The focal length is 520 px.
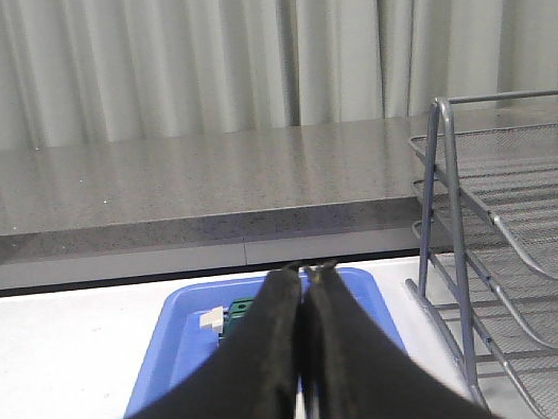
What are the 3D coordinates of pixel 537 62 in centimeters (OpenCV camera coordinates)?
(63.2, -36.0, 124.1)

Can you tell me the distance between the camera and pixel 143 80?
1238 millimetres

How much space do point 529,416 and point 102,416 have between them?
1.302 feet

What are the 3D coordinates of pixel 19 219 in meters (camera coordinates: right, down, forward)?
(-0.391, 0.013, 0.810)

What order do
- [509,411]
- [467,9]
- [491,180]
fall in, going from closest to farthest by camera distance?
1. [509,411]
2. [491,180]
3. [467,9]

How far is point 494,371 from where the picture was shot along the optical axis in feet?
1.704

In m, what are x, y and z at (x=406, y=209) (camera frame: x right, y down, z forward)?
(0.184, 0.000, 0.742)

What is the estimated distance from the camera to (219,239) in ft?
2.501

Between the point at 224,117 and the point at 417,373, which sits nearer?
the point at 417,373

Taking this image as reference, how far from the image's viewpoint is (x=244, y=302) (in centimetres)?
59.7

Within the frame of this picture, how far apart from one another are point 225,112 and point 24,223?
0.571m

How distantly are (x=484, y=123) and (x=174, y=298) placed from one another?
805mm

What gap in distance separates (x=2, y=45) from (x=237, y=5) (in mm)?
555

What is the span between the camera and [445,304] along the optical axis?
0.610 meters

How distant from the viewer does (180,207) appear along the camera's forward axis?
0.791 metres

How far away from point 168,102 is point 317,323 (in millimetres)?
1183

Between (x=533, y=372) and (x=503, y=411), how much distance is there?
0.176ft

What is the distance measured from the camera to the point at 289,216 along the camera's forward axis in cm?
74.8

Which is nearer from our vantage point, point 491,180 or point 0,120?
point 491,180

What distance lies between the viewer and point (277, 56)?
1185 mm

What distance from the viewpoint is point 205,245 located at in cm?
76.6

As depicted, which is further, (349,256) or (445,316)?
(349,256)

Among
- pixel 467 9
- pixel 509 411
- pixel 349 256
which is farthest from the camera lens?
pixel 467 9
